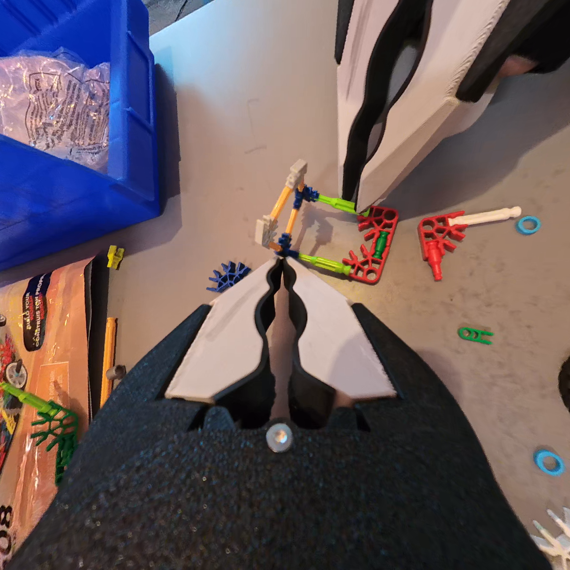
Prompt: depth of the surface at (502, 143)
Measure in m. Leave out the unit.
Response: 0.14

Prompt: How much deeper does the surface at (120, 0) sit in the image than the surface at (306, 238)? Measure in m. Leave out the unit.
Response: 0.03

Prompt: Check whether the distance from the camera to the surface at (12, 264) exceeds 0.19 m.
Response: yes

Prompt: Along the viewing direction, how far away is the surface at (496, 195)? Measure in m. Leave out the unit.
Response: 0.14

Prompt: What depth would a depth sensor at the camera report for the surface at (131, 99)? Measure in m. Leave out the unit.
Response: 0.18

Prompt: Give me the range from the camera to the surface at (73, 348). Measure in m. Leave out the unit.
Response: 0.19

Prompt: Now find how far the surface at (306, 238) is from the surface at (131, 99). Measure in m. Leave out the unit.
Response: 0.17

